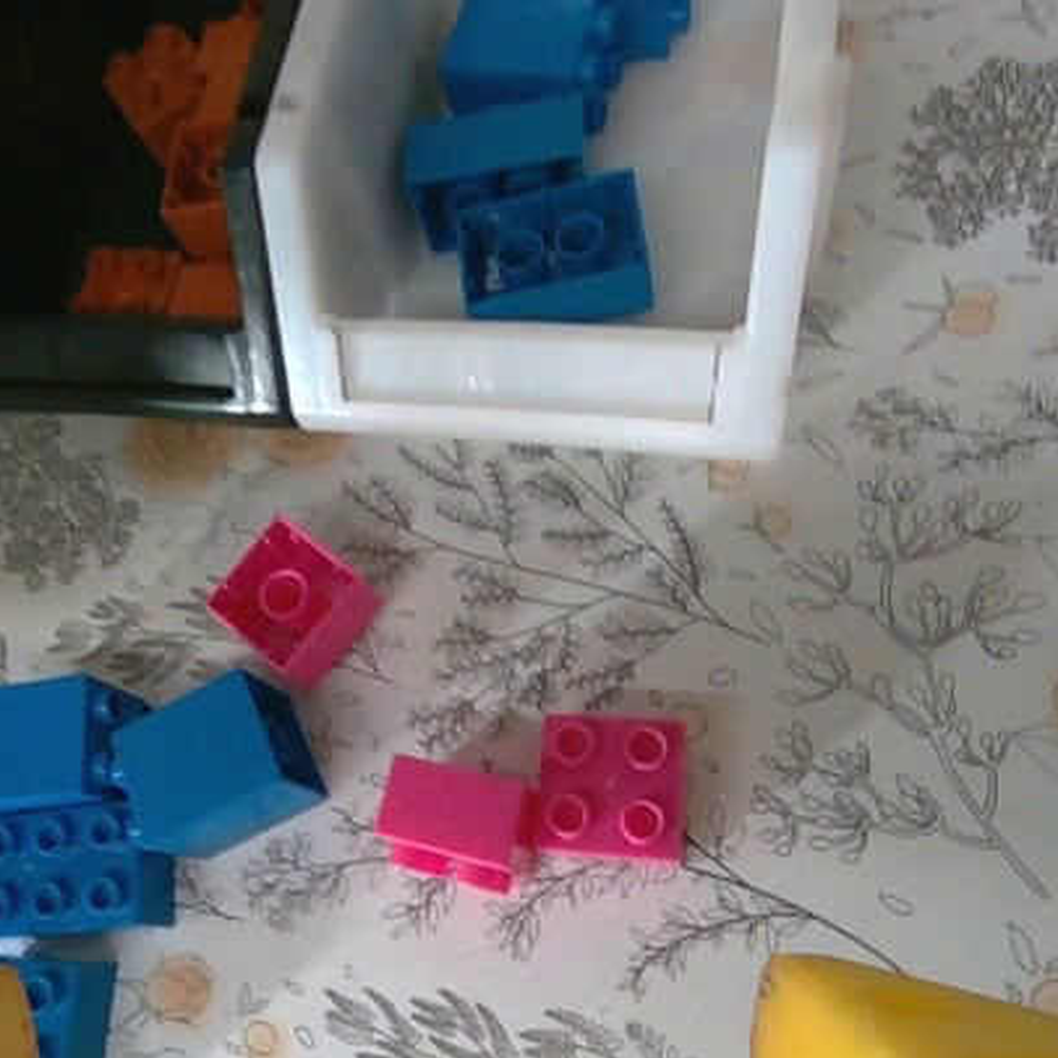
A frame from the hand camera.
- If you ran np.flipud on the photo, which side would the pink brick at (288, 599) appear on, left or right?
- left
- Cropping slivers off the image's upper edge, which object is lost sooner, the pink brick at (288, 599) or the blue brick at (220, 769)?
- the pink brick
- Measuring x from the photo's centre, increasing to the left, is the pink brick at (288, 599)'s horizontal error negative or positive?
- positive
